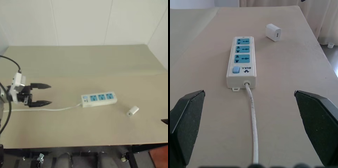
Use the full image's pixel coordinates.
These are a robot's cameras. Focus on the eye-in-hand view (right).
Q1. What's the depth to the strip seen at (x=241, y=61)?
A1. 28.1cm

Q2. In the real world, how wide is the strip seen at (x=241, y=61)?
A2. 5.4cm

